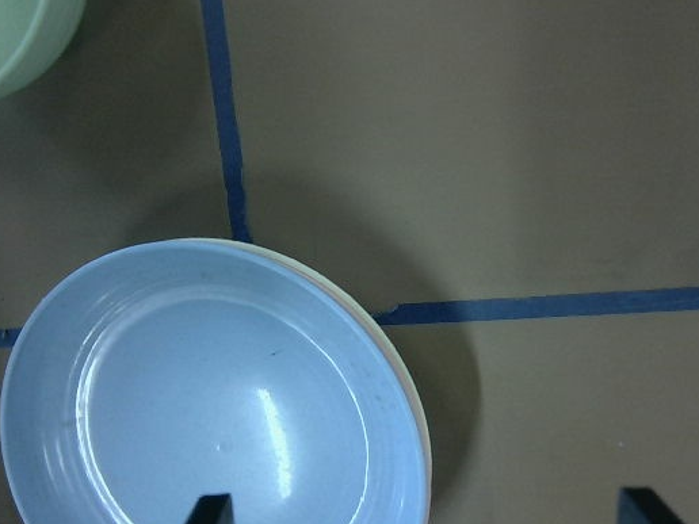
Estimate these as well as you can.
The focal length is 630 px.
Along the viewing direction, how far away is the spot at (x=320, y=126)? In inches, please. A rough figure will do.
11 inches
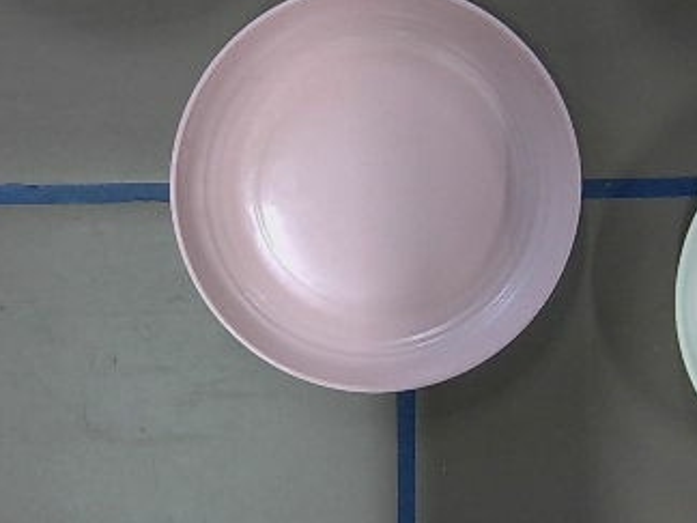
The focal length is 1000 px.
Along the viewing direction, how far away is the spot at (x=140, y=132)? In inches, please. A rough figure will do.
20 inches
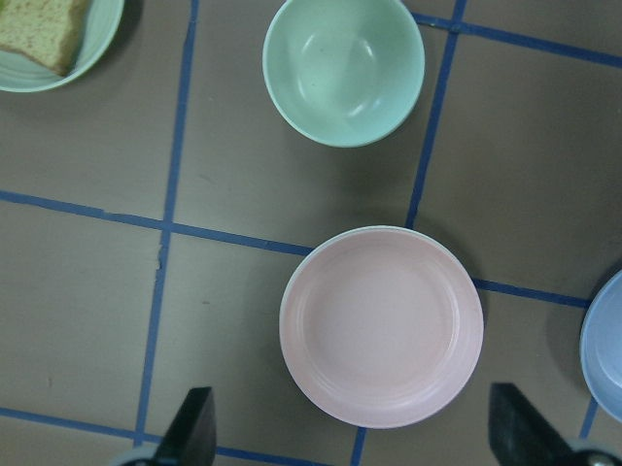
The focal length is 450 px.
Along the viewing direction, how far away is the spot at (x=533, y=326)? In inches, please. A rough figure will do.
19 inches
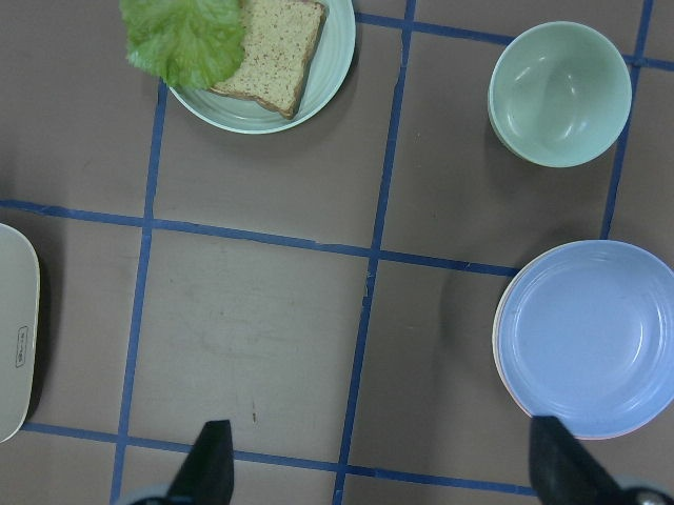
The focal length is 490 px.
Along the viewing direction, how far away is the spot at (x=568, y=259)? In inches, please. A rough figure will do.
20 inches
